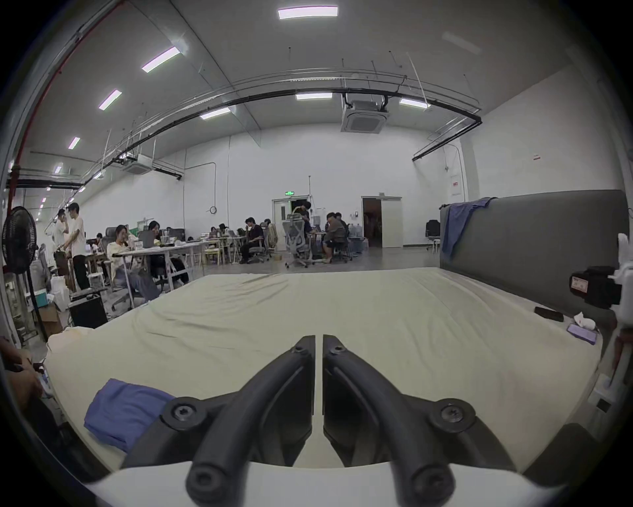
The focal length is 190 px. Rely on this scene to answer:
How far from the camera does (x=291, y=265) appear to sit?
14.284 feet

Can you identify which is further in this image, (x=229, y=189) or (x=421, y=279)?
(x=229, y=189)

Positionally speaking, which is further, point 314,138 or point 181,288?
point 314,138

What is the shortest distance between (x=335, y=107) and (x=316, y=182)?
2.98 meters

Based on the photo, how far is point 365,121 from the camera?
3.49 metres

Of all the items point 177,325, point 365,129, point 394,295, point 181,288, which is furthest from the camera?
point 365,129

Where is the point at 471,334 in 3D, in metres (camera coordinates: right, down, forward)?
(0.495, 0.257, 0.432)

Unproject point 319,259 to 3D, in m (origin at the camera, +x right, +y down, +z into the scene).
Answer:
(0.070, 0.137, 4.662)

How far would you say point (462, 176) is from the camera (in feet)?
18.52

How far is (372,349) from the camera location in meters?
0.47

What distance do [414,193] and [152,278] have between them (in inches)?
331.07

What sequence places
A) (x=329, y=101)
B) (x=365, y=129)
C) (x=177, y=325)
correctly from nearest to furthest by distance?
(x=177, y=325) → (x=365, y=129) → (x=329, y=101)

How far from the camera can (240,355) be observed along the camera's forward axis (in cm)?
44.6

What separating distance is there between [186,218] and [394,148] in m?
9.59

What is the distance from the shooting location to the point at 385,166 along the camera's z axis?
6.73m

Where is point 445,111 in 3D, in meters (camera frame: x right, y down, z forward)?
(4.669, -5.173, 4.391)

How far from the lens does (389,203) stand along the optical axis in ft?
22.84

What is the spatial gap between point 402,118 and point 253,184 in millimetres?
6591

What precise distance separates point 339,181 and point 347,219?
152.1 cm

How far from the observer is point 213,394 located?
0.944 ft

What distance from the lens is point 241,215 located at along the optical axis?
714.6 centimetres

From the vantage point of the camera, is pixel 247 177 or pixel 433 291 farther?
pixel 247 177

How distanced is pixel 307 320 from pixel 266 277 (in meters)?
0.74
